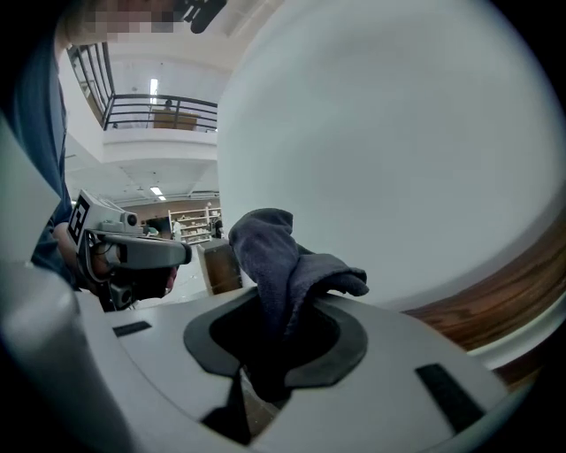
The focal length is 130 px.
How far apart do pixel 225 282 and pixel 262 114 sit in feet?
2.162

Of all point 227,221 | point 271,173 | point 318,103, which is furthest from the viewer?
point 227,221

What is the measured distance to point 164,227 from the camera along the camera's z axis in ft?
13.577

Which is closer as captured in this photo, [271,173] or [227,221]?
[271,173]

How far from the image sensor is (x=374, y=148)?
171mm

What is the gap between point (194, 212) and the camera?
177.34 inches

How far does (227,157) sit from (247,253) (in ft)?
1.876

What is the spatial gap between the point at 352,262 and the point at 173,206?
585.9 cm

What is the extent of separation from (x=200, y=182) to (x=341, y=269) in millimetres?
4174

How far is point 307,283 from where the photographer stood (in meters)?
0.083

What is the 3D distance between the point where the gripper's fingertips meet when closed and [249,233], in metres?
0.050

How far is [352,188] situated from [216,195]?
5.254m

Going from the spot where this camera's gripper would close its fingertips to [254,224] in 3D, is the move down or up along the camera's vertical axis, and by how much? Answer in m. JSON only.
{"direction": "up", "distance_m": 0.053}

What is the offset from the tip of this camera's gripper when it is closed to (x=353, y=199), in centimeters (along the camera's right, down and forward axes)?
(12.6, -9.5, 10.5)

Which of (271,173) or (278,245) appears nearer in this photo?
(278,245)

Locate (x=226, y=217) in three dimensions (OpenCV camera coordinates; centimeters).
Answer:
(-26.8, -3.2, 60.4)

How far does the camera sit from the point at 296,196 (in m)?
0.301

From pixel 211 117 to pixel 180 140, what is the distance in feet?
3.920

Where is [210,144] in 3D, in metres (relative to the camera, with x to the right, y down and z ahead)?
(-1.260, -1.363, 1.928)

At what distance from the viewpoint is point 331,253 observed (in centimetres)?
25.5

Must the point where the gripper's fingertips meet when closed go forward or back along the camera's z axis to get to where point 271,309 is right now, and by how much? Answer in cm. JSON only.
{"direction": "back", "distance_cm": 2.2}

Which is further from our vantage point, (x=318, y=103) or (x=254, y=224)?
(x=318, y=103)

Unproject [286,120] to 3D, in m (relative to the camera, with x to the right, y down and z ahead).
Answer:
(0.009, -0.255, 0.282)

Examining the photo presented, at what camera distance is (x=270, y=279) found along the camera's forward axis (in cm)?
9.0

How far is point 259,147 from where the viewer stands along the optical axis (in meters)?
0.369

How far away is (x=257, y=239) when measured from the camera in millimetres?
104

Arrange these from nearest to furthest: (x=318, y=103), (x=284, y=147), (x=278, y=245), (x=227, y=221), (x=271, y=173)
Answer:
(x=278, y=245) < (x=318, y=103) < (x=284, y=147) < (x=271, y=173) < (x=227, y=221)
